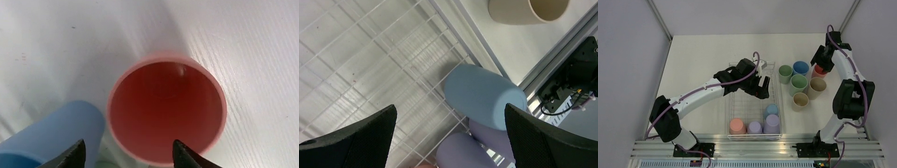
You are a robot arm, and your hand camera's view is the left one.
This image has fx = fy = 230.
<question>Looking at the image, does the upright salmon cup at pixel (166, 109) sit to the right of the end effector?</question>
<answer>yes</answer>
<question>How far forward along the approach axis does the upright salmon cup at pixel (166, 109) sit relative to the gripper's fingertips?</question>
<answer>7.1 centimeters</answer>
